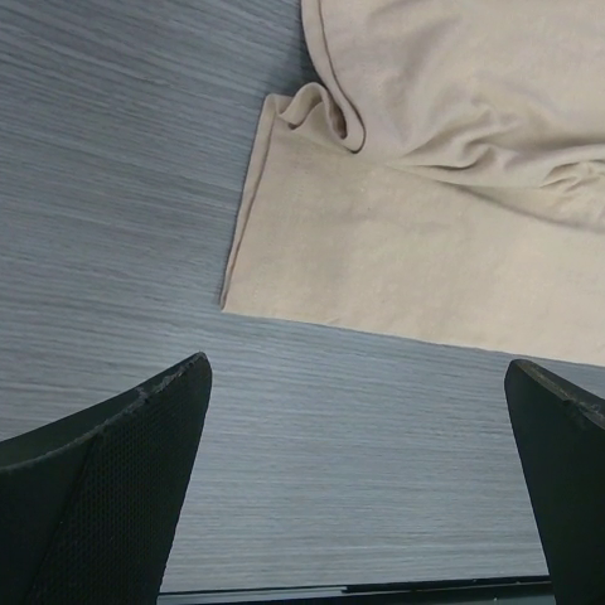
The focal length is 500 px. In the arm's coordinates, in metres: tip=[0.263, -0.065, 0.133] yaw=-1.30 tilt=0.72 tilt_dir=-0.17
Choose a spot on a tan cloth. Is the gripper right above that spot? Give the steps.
Tan cloth: at (527, 177)
Where the gripper would land: (282, 288)
Gap right in the picture: about 0.142 m
Gap up in the picture: about 0.058 m
Picture right, in the arm's axes = (cos(yaw), sin(yaw)) = (cos(-1.30), sin(-1.30)) = (0.267, -0.964)
Picture up, in the arm's axes = (-sin(yaw), cos(yaw)) = (0.964, 0.267)
Move = gap right * picture right + gap up * picture up = 0.142 * (0.267, -0.964) + 0.058 * (0.964, 0.267) = (0.094, -0.121) m
Goal = tip + move = (0.263, -0.065) + (0.094, -0.121) = (0.357, -0.186) m
Distance to move = sqrt(0.094^2 + (-0.121)^2) = 0.153 m
Lined up (within 0.02 m)? 0.153 >= 0.02, so no
